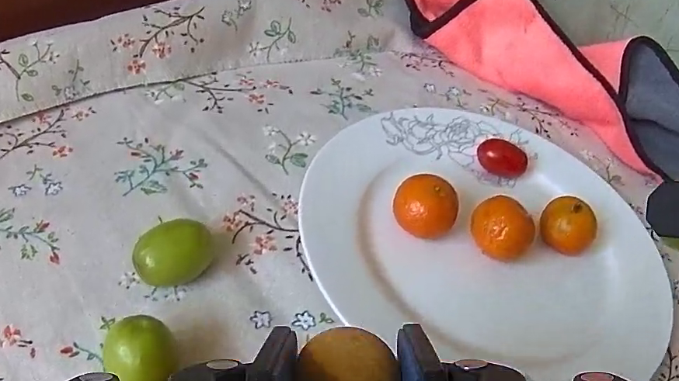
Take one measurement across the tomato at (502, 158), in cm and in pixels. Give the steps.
Physical size ≈ 3.2 cm
Edge pixels: (476, 150), (527, 166)
Size in the image = √((527 - 476)² + (166 - 150)²) = 53 px
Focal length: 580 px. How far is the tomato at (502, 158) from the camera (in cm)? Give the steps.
Distance = focal length × physical size / size in the image = 580 × 3.2 / 53 = 35.0 cm
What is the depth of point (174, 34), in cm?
34.4
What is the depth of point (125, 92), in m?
0.341
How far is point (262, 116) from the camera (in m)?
0.346
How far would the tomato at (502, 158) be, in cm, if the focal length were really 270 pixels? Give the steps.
Distance = focal length × physical size / size in the image = 270 × 3.2 / 53 = 16.3 cm
